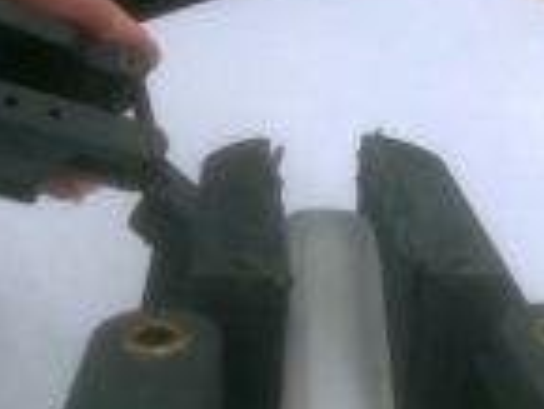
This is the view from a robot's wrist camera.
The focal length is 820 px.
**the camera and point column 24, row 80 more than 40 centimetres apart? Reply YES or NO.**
NO

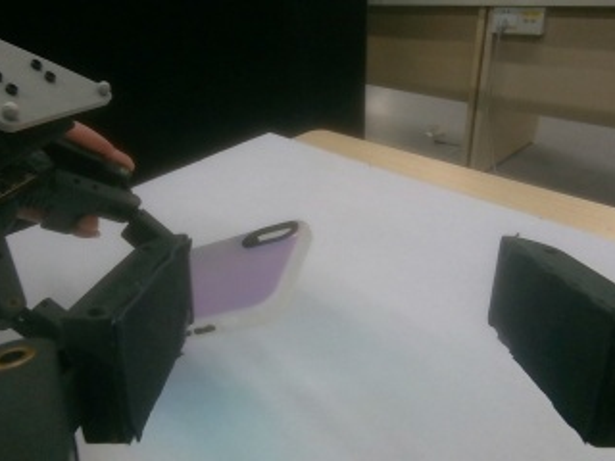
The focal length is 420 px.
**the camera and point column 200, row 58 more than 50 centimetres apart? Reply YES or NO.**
YES

